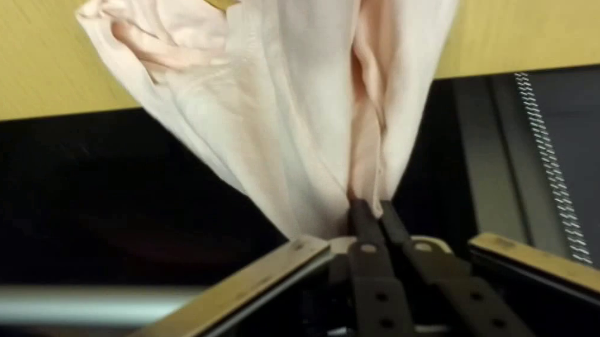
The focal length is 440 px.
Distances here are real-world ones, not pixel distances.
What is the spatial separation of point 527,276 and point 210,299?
0.080 metres

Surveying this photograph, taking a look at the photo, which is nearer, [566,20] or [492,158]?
[566,20]

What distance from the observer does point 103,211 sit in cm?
45.3

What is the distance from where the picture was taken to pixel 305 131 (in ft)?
0.574

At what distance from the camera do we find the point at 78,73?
1.316 feet

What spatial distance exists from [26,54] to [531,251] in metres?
0.425

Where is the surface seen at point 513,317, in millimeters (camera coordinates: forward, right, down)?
(90, 44, 31)

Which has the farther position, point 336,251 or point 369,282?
point 336,251

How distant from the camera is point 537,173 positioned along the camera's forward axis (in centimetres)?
34.4

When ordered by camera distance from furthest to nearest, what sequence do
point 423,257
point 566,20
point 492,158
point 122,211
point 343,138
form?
1. point 122,211
2. point 492,158
3. point 566,20
4. point 343,138
5. point 423,257

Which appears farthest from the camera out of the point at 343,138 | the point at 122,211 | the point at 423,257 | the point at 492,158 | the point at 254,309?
the point at 122,211

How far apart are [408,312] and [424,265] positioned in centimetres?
2.9

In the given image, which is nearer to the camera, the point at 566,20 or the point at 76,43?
the point at 566,20

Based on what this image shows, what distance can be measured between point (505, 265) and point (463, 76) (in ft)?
1.020

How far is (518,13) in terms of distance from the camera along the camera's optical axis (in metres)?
0.315

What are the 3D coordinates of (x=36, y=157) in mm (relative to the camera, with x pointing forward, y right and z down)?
(516, -311, -12)

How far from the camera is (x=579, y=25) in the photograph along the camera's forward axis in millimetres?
317

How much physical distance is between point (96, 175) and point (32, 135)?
0.084 metres

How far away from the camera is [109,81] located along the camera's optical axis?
1.319 feet

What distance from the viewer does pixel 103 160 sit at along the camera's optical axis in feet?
1.626

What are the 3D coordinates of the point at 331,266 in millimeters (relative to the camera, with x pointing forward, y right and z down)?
(125, 9, 28)

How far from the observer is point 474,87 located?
391 millimetres

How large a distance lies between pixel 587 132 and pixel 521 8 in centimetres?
12.2
